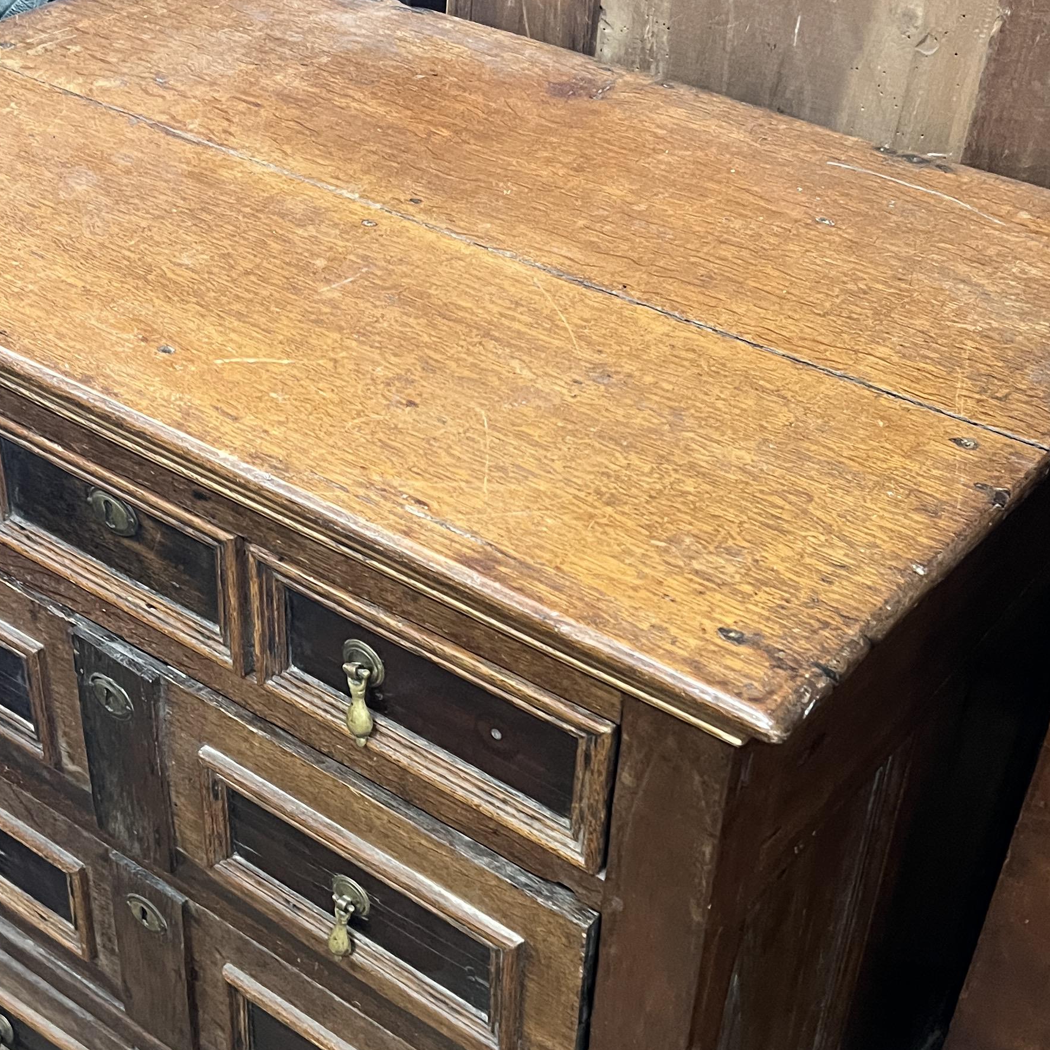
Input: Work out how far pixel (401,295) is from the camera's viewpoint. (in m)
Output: 1.54 metres
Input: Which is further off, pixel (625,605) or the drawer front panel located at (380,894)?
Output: the drawer front panel located at (380,894)
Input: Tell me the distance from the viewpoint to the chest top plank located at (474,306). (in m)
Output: 1.53 metres
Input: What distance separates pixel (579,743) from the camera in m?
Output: 1.37 metres
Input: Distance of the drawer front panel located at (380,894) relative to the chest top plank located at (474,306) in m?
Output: 0.40 metres
